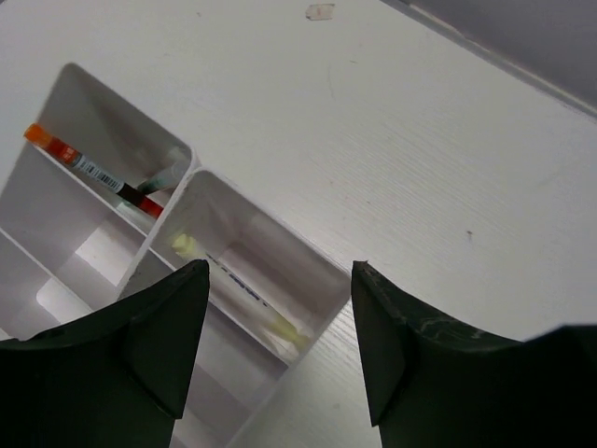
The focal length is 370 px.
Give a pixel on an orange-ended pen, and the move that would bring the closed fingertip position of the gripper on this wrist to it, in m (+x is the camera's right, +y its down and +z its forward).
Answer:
(94,168), offset (-0.115, -0.053, 0.072)

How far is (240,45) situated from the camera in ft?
1.190

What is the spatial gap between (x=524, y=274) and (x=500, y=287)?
0.96 inches

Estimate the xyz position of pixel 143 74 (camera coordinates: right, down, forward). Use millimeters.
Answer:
(-144, -148, 352)

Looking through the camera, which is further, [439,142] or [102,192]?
[439,142]

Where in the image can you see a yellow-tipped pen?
(239,287)

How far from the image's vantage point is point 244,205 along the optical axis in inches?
7.45

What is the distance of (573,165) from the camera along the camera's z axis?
12.99 inches

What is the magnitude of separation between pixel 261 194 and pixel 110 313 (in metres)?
0.235

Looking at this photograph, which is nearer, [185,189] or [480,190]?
[185,189]

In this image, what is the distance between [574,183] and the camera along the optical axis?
32.5 cm

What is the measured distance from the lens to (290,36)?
366 mm

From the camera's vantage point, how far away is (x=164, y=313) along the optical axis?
0.332 feet

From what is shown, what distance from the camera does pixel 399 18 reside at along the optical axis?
1.230 feet

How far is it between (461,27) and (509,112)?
0.112 metres

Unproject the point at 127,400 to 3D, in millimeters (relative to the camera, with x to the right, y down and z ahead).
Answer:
(-36, 38, 80)

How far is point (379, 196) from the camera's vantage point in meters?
0.319

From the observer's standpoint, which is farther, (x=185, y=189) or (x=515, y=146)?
(x=515, y=146)

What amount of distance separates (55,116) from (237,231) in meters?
0.125
